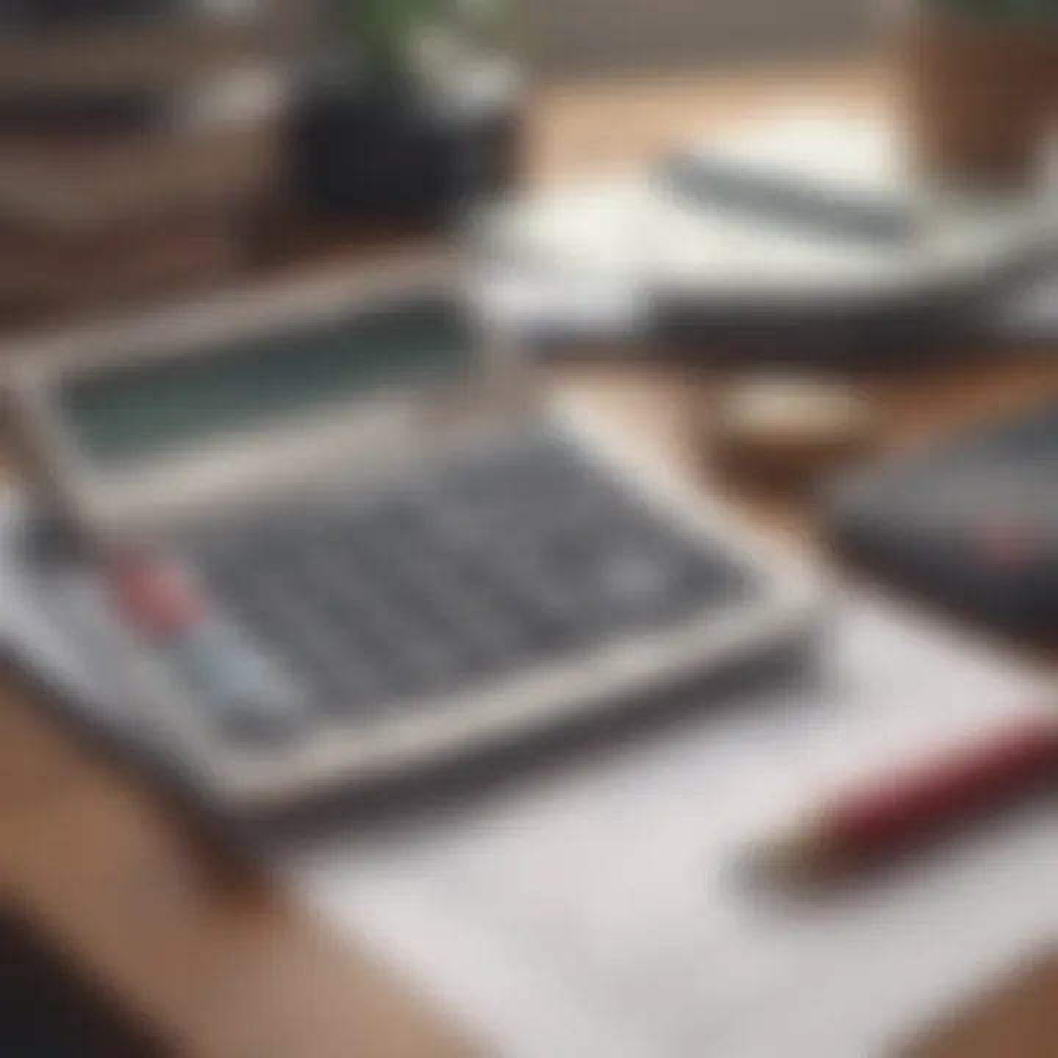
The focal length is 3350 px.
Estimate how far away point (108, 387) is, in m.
0.80
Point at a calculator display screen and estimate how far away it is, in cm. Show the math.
Pixel: (263, 381)
Endpoints: (69, 425), (469, 331)
Size in pixels = √((469 - 69)² + (425 - 331)²) = 411 px
True size ≈ 10.1 cm
Depth = focal length × true size / size in pixels = 3350 × 10.1 / 411 = 82.3 cm
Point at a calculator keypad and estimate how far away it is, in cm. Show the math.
Pixel: (460, 579)
Endpoints: (222, 606), (725, 553)
Size in pixels = √((725 - 222)² + (606 - 553)²) = 506 px
True size ≈ 11.7 cm
Depth = focal length × true size / size in pixels = 3350 × 11.7 / 506 = 77.5 cm
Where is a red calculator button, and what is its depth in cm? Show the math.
Pixel: (156, 597)
Endpoints: (110, 566), (197, 623)
Size in pixels = √((197 - 110)² + (623 - 566)²) = 104 px
True size ≈ 2.4 cm
Depth = focal length × true size / size in pixels = 3350 × 2.4 / 104 = 77.3 cm
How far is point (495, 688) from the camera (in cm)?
73.3
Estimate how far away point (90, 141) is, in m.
0.97
